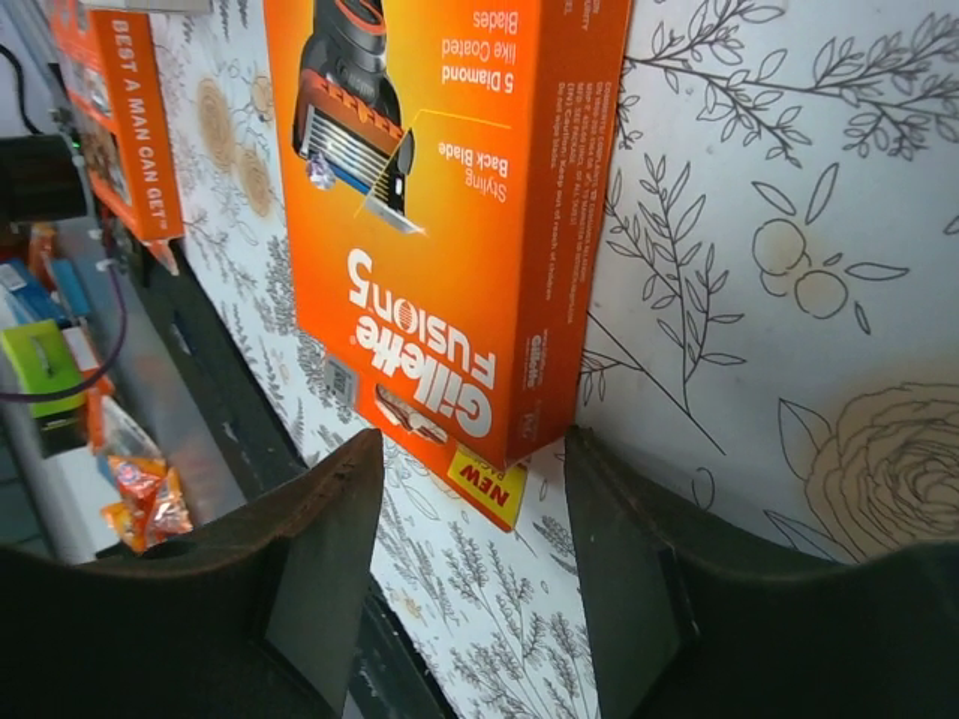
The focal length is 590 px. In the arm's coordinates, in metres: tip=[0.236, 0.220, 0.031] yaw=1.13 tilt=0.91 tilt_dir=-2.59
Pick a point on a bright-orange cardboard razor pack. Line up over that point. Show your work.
Bright-orange cardboard razor pack: at (444, 126)
Spot straight below the gripper: (474, 441)
Error right in the image: about -0.004 m
Error up in the image: about 0.074 m
Image right, in the arm's axes = (cos(yaw), sin(yaw)) = (cos(1.13), sin(1.13)) = (0.427, 0.904)
Image up, in the arm's axes = (-sin(yaw), cos(yaw)) = (-0.904, 0.427)
Move = error right * image right + error up * image up = -0.004 * (0.427, 0.904) + 0.074 * (-0.904, 0.427) = (-0.069, 0.028) m
Goal = tip + move = (0.236, 0.220) + (-0.069, 0.028) = (0.167, 0.248) m
Distance to move = sqrt((-0.069)^2 + 0.028^2) = 0.074 m
Lined up before moving (within 0.02 m)? 0.074 >= 0.02, so no
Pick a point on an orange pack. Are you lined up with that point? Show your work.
Orange pack: at (108, 63)
Spot straight below the gripper: (474, 441)
Error right in the image: about -0.260 m
Error up in the image: about 0.096 m
Image right, in the arm's axes = (cos(yaw), sin(yaw)) = (cos(1.13), sin(1.13)) = (0.427, 0.904)
Image up, in the arm's axes = (-sin(yaw), cos(yaw)) = (-0.904, 0.427)
Move = error right * image right + error up * image up = -0.260 * (0.427, 0.904) + 0.096 * (-0.904, 0.427) = (-0.198, -0.194) m
Goal = tip + move = (0.236, 0.220) + (-0.198, -0.194) = (0.038, 0.026) m
Distance to move = sqrt((-0.198)^2 + (-0.194)^2) = 0.277 m
Lined up (within 0.02 m)? 0.277 >= 0.02, so no
